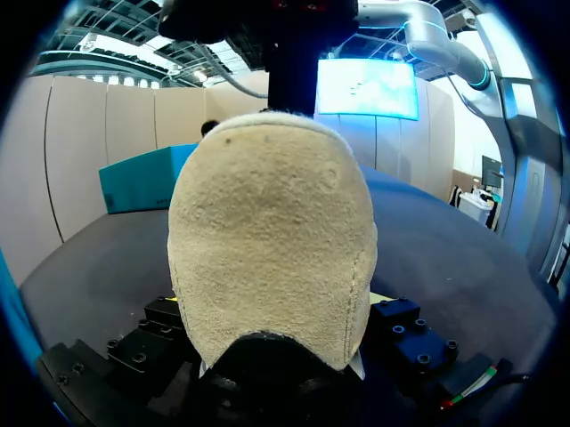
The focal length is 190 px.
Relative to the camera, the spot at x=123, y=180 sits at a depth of 0.35 m.
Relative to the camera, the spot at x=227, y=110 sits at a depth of 2.25 m.
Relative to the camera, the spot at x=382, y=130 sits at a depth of 1.78 m.
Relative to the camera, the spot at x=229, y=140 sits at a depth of 0.05 m.
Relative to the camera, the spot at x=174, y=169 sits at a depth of 0.35 m.
